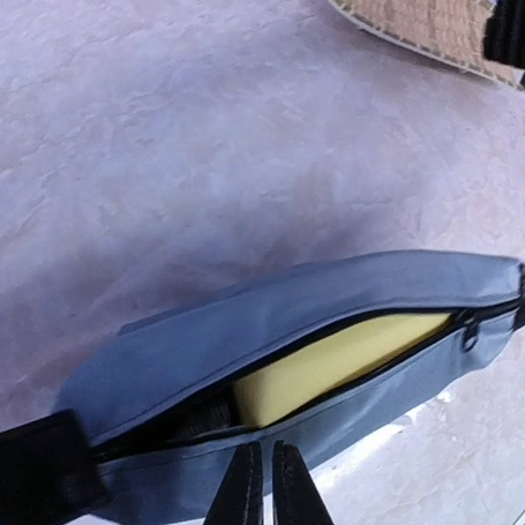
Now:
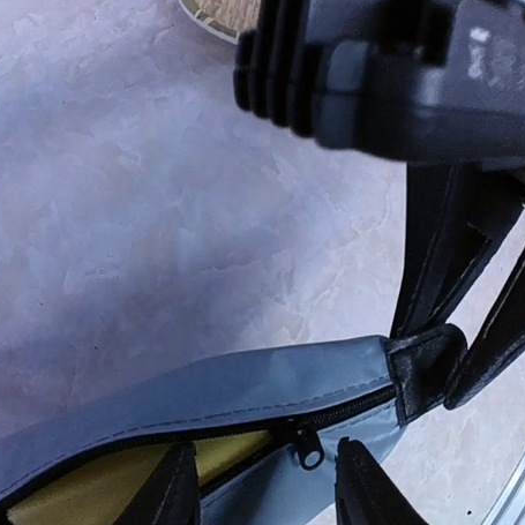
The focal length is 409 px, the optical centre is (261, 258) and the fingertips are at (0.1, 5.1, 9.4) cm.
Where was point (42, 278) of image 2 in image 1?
[222, 196]
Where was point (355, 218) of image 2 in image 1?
[465, 180]
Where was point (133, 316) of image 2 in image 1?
[297, 233]
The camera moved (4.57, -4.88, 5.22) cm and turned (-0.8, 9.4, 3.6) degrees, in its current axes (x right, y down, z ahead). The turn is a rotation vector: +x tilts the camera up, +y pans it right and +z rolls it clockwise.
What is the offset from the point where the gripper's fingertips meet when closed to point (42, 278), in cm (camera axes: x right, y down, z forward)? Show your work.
In image 1: (222, 196)
Lens distortion: too large to triangulate
Depth ~ 19.0 cm
Right of the camera ~ -11.3 cm
Down from the camera ~ 1.1 cm
From the fingertips = (right, down, depth) - fingertips = (-11.3, 1.1, 19.0) - (0.1, 5.1, 9.4) = (-11.4, -4.0, 9.6) cm
If I closed now, would that point be between the fingertips? no
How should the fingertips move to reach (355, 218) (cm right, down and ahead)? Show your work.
In image 1: (465, 180)
Lens distortion: too large to triangulate
Depth ~ 26.5 cm
Right of the camera = (x - centre x) * depth / focal length = (355 - 261) * 26.5 / 409 = 6.1 cm
Down from the camera = (y - centre y) * depth / focal length = (218 - 258) * 26.5 / 409 = -2.6 cm
From the fingertips = (right, down, depth) - fingertips = (6.1, -2.6, 26.5) - (0.1, 5.1, 9.4) = (6.0, -7.7, 17.1) cm
If I closed now, would that point be between the fingertips? no
